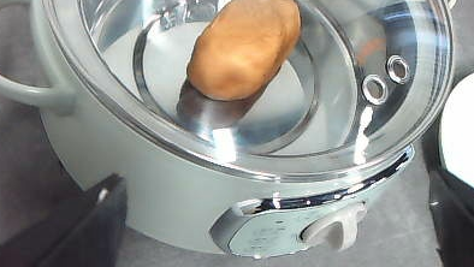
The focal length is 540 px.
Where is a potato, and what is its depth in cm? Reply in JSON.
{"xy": [242, 49], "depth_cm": 33.3}
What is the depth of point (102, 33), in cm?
35.6
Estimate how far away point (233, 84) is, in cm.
34.2
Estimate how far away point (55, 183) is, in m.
0.357
